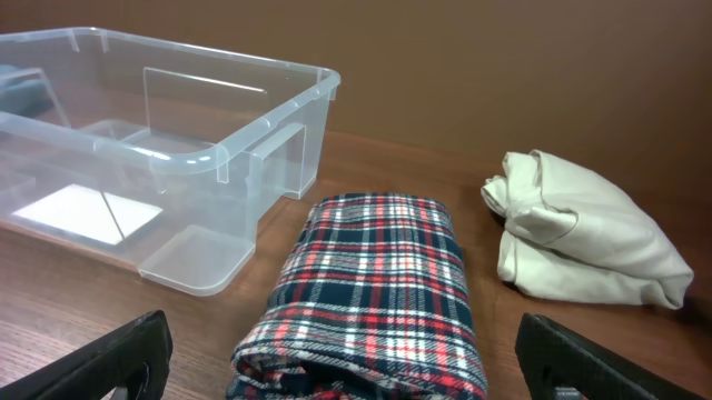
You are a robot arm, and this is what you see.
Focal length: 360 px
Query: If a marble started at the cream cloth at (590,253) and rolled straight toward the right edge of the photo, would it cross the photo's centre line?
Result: No.
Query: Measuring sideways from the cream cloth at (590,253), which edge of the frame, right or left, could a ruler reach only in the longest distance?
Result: Left.
